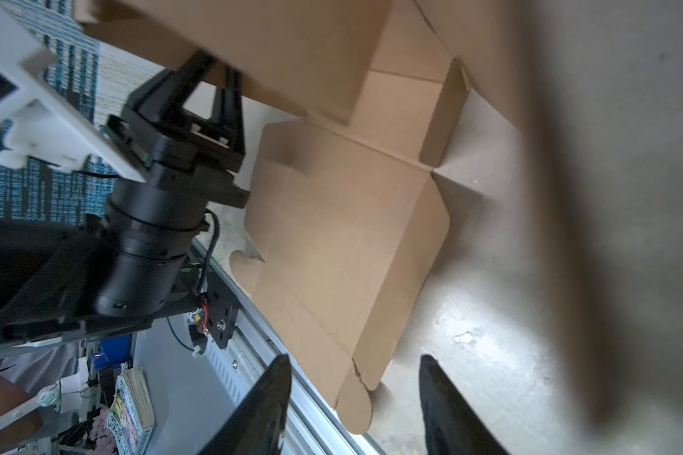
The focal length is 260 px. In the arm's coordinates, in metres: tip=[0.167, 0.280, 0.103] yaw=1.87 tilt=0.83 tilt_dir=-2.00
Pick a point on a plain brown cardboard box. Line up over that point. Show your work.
Plain brown cardboard box: at (348, 218)
Spot straight below the gripper: (446, 317)
Gap right in the picture ~ -0.074 m
Gap up in the picture ~ 0.063 m
Picture right, in the arm's axes = (cos(yaw), sin(yaw)) = (cos(1.87), sin(1.87)) = (-0.295, 0.956)
Picture up, in the arm's axes = (-sin(yaw), cos(yaw)) = (-0.956, -0.295)
Move = gap right * picture right + gap up * picture up = -0.074 * (-0.295, 0.956) + 0.063 * (-0.956, -0.295) = (-0.038, -0.089) m
Goal = tip + move = (0.167, 0.280) + (-0.038, -0.089) = (0.129, 0.191) m
Length of the move = sqrt((-0.038)**2 + (-0.089)**2) = 0.097 m
Lined up already (within 0.02 m)? 0.097 >= 0.02, so no
